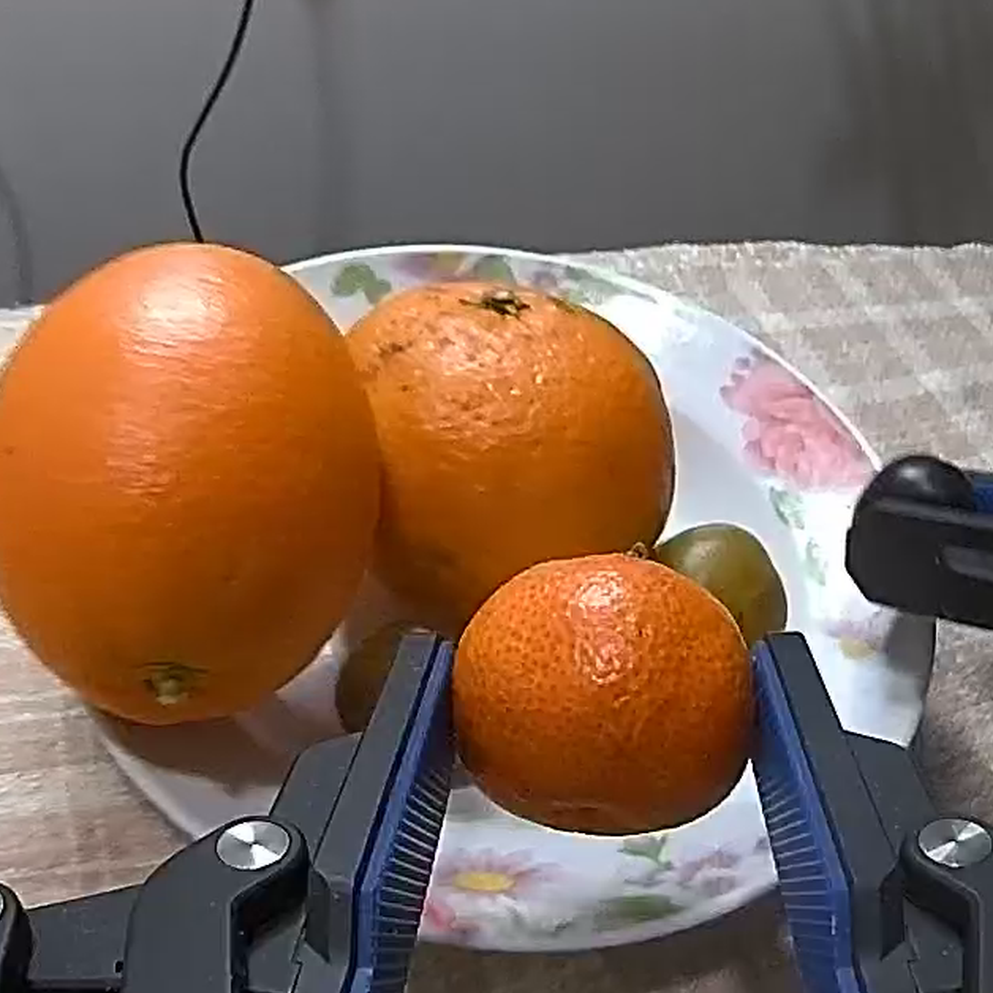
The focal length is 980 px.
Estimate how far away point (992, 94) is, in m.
0.591
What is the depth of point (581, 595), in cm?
11.2
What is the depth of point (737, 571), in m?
0.183
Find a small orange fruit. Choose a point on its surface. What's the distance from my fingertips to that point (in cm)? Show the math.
Where the fingertips would meet: at (603, 665), depth ≈ 13.1 cm
Small orange fruit: at (601, 683), depth ≈ 10.4 cm
Ahead = object depth - fingertip depth = 10.4 - 13.1 = -2.7 cm
Right of the fingertips ≈ 0.0 cm
Down from the fingertips ≈ -0.5 cm
Distance = √(ahead² + right² + down²) = √((-2.7)² + 0.0² + (-0.5)²) = 2.7 cm
